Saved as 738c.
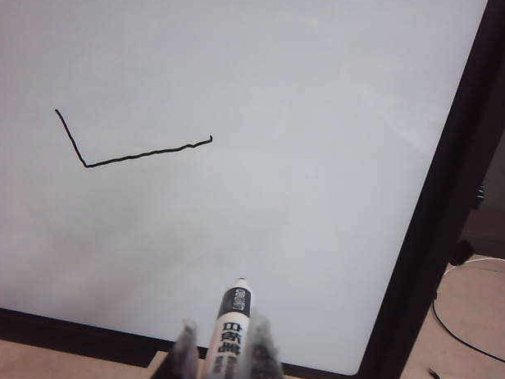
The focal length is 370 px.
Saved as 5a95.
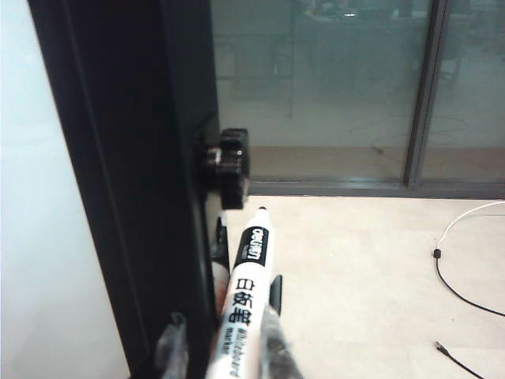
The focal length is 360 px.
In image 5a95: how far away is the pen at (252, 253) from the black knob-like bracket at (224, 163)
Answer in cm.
5.6
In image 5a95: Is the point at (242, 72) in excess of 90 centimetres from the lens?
yes
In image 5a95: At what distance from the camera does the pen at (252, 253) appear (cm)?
13.6
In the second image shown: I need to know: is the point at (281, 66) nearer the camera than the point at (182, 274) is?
no
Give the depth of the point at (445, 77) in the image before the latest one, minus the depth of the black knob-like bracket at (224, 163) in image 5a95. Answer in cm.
17.9
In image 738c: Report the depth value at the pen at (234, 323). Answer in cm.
10.2
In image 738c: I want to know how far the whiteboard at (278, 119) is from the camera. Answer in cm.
29.3
